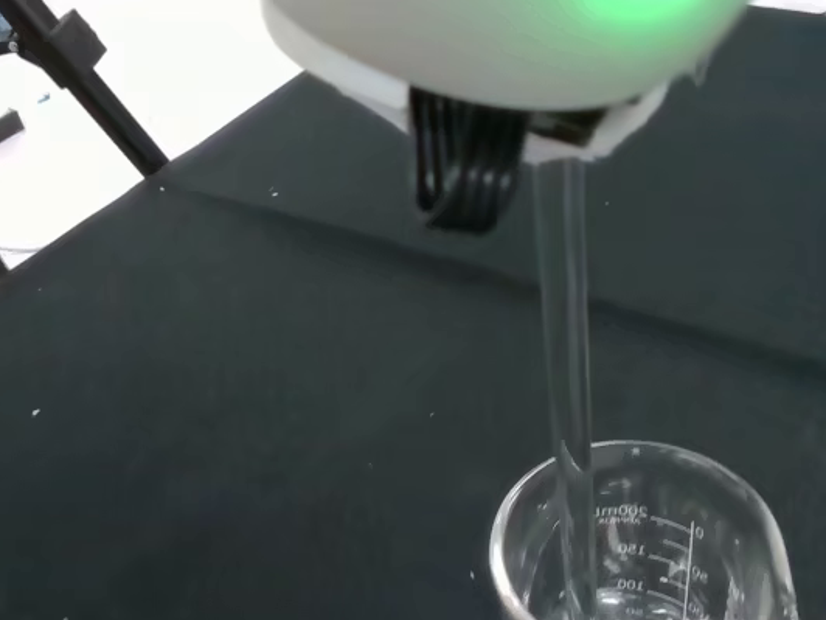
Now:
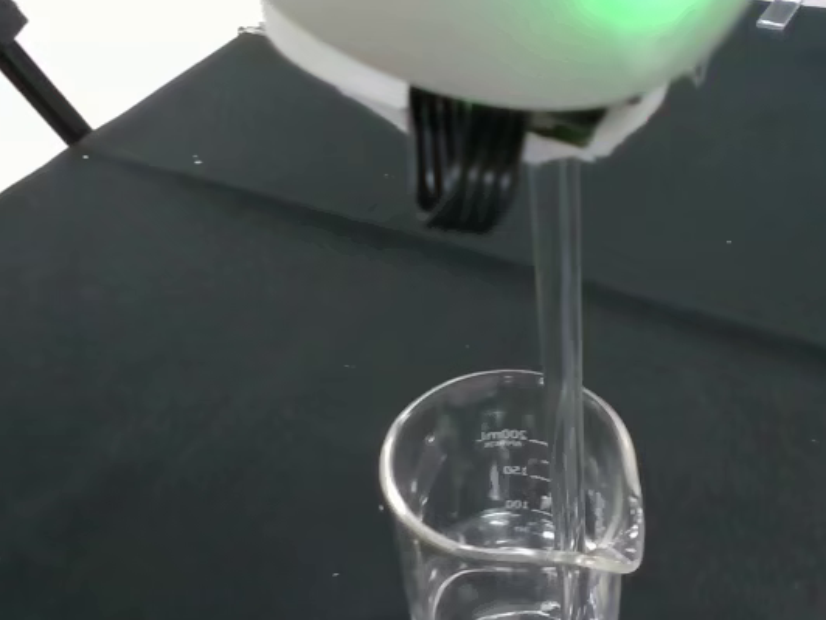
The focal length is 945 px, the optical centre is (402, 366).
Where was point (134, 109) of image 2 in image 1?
[210, 140]
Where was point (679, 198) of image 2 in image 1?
[787, 234]
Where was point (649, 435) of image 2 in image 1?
[767, 499]
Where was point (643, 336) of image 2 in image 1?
[755, 386]
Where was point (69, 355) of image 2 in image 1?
[144, 396]
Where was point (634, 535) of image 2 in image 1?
out of view
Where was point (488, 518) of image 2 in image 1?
[598, 598]
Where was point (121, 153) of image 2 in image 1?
[198, 185]
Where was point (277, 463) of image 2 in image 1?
[359, 519]
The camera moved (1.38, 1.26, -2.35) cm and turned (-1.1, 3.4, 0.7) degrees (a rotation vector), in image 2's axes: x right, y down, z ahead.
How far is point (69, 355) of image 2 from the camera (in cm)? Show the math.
In image 1: (144, 396)
Lens distortion: small
Without the rotation = (144, 396) rotated by (1.1, -3.4, -0.7) degrees = (83, 382)
Disparity in y = 382 − 355 = 27 px
Pixels from centre = 382 − 366 = 16 px
Depth = (focal length × move down − pixels from centre × move ahead) / disparity = (945 × 1.26 − 16 × (-2.35)) / 27 = (1190.7 − (-37.6)) / 27 = 1228.3 / 27 = 45.5 cm
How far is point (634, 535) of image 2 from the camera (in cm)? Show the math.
In image 1: out of view, so can't triangulate
Estimated depth ≈ 23.6 cm
